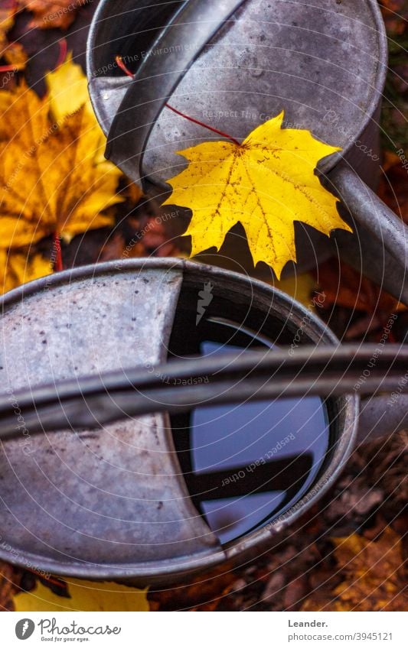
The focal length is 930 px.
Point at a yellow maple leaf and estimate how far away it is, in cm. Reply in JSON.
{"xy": [257, 191], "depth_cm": 51.8}
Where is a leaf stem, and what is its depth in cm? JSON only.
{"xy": [179, 112], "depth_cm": 50.7}
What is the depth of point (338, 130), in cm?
50.3
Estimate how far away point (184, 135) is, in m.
0.510
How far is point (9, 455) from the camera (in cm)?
44.5
